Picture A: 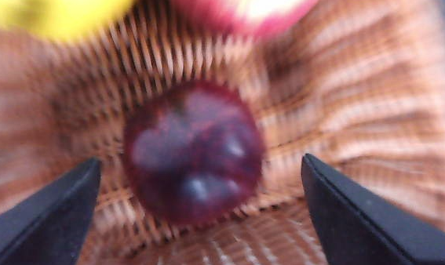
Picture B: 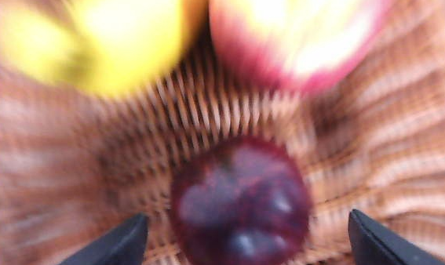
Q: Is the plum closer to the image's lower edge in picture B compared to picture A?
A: Yes
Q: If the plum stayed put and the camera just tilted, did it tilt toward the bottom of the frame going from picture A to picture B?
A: No
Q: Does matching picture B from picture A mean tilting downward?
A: No
